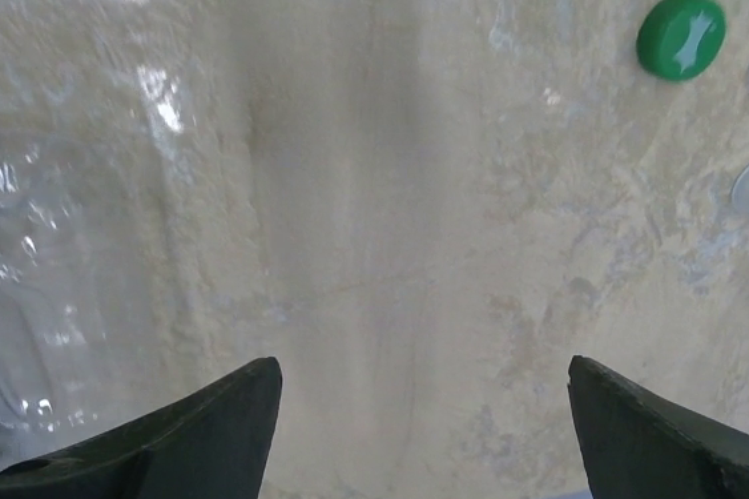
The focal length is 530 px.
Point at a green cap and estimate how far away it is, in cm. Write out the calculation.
Pixel: (681, 35)
Edges: (646, 18), (717, 54)
Size in pixels = √((717 − 646)² + (54 − 18)²) = 80 px
Actual size ≈ 3.1 cm
Distance = focal length × actual size / size in pixels = 530 × 3.1 / 80 = 20.5 cm
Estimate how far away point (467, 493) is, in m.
0.369
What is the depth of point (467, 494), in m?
0.370
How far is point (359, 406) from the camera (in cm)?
28.8
